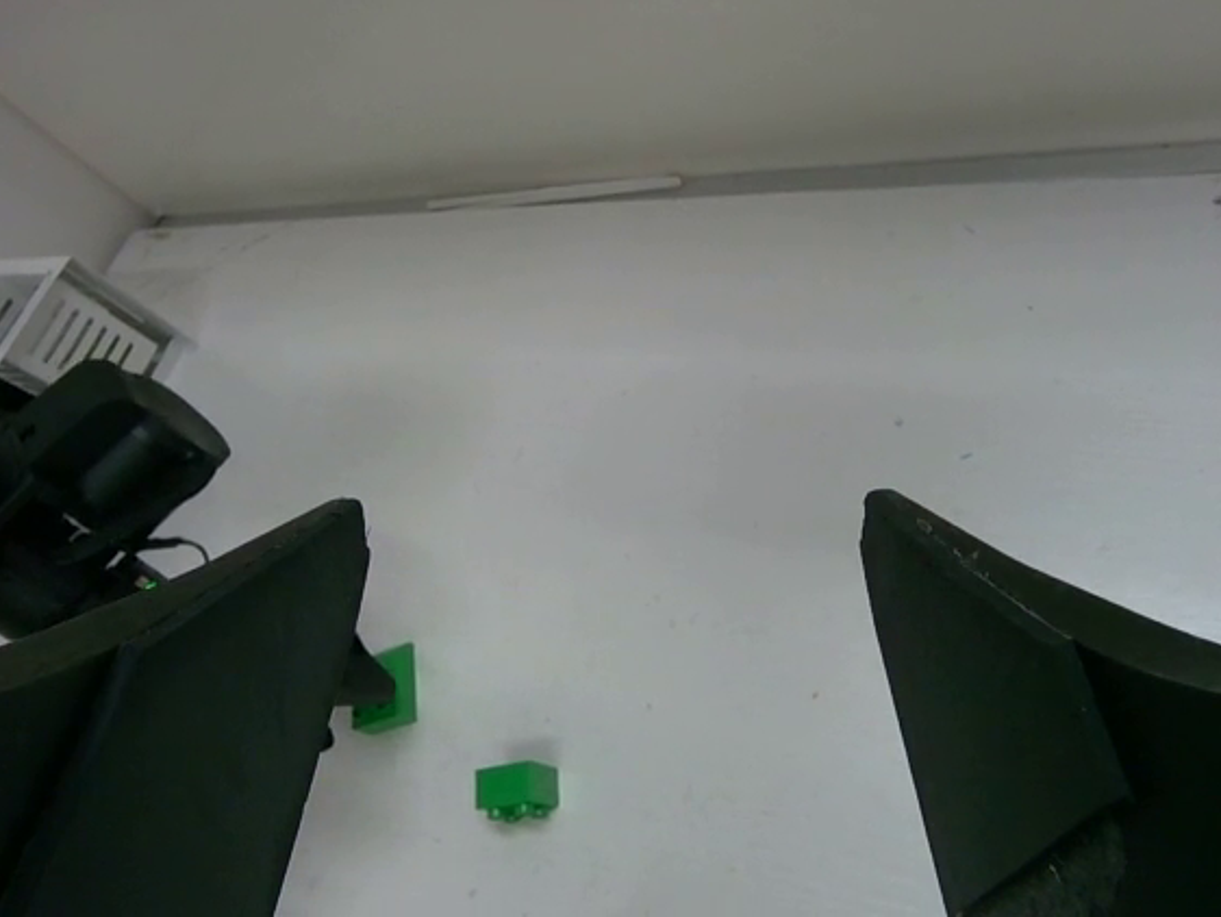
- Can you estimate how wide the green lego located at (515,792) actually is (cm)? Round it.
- 3 cm
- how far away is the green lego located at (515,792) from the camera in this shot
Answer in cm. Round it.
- 42 cm
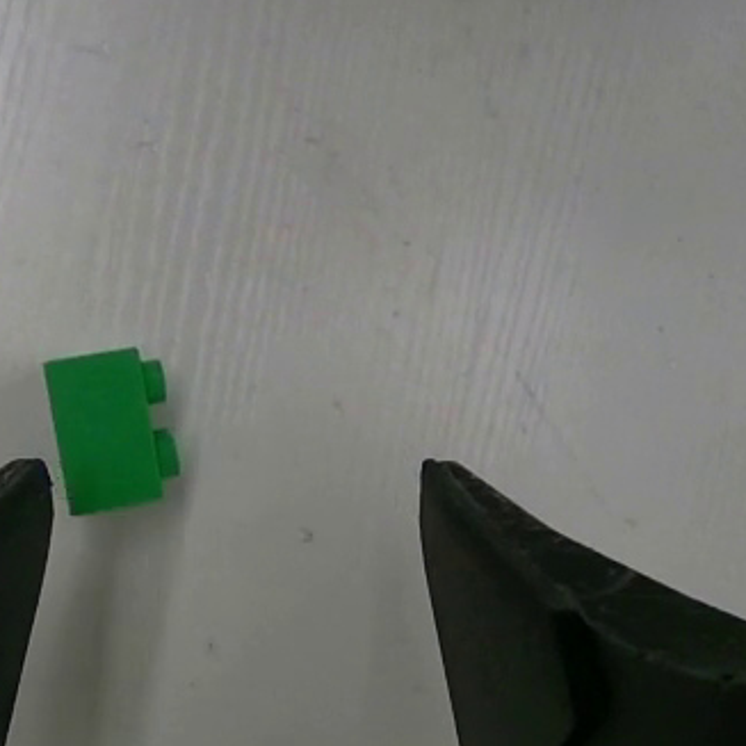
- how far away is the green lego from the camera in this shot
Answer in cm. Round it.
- 18 cm
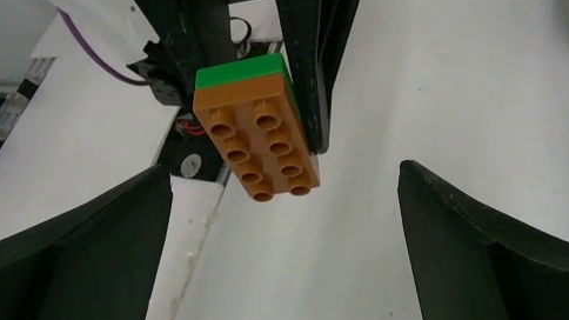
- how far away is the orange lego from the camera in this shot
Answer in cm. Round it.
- 16 cm
